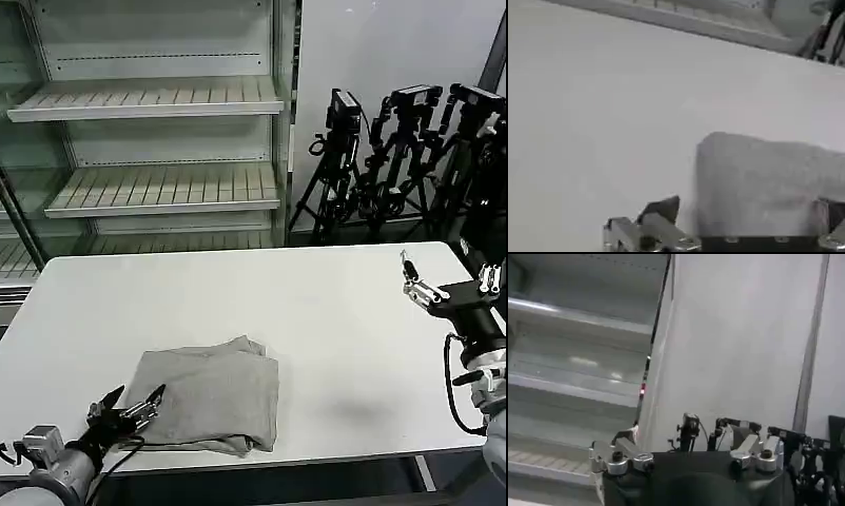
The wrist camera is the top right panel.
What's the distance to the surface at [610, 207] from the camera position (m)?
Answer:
The depth is 0.226 meters.
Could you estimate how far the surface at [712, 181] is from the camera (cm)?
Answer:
Depth: 26.2 centimeters.
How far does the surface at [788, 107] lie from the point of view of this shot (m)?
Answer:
Close to 0.412 meters.
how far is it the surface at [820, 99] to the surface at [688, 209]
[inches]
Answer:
That's roughly 12.4 inches.
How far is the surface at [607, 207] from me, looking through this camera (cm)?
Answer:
About 22.5 centimeters.
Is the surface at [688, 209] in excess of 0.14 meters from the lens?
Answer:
Yes
